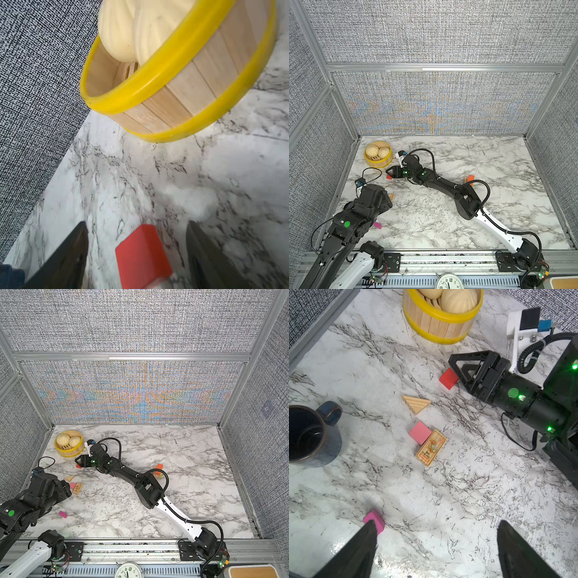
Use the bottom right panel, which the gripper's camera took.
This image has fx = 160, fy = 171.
Input: Am I, at my fingertips, closer than 40 cm to the tan wood triangle at pixel (416, 403)?
A. Yes
B. No
Output: A
Input: Estimate how far from the lens the dark mug at pixel (298, 434) is.
A. 10 cm
B. 23 cm
C. 15 cm
Output: B
Input: Lateral shift needed to align the end effector with the dark mug at pixel (298, 434)?
A. left: 19 cm
B. right: 19 cm
Output: A
Input: Is the pink cube at pixel (420, 432) still farther away than 10 cm along the line the tool tip is pointing?
A. Yes
B. No
Output: A
